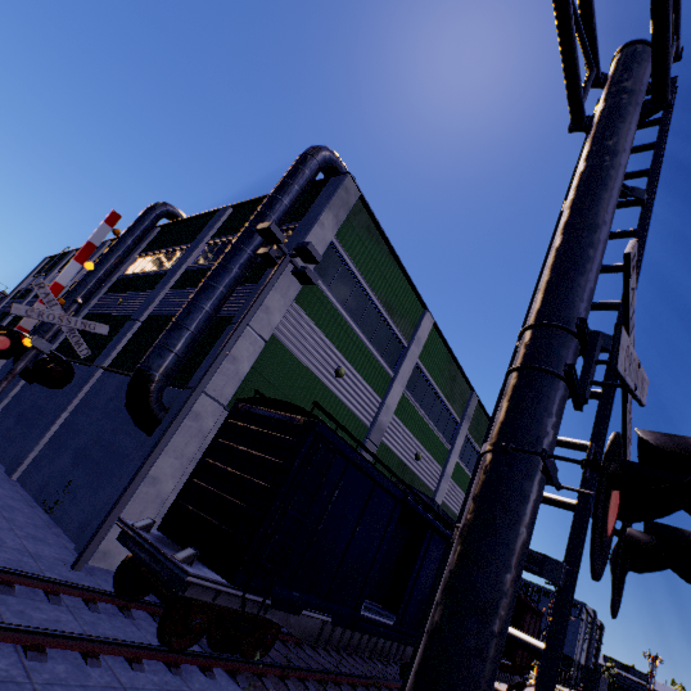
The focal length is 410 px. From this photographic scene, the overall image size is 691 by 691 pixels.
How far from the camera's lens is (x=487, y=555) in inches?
92.5

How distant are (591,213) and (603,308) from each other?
852mm

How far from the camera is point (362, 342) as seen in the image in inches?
697

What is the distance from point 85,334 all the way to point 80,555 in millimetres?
15458

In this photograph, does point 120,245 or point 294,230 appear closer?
point 294,230

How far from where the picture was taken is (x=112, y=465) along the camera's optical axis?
12531 millimetres

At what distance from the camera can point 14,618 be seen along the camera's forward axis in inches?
238

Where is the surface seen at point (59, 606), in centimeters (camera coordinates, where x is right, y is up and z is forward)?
(-491, -451, 707)

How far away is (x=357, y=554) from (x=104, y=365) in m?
13.5

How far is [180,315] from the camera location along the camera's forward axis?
12819mm

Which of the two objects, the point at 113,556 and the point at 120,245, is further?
the point at 120,245

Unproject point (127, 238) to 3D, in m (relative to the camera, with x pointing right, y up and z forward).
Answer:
(-12.29, 6.03, 24.22)

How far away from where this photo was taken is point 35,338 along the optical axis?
9.69 m

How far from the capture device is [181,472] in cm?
1169

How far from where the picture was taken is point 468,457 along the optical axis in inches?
1056

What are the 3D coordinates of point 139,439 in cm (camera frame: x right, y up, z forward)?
(-623, -289, 1262)

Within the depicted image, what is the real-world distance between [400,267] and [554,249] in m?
16.0

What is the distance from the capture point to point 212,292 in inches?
521

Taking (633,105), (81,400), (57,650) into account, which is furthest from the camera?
(81,400)

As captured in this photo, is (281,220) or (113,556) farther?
(281,220)

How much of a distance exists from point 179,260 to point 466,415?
60.9ft

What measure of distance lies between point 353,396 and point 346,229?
6.83 meters

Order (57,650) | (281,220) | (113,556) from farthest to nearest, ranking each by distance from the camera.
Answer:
1. (281,220)
2. (113,556)
3. (57,650)
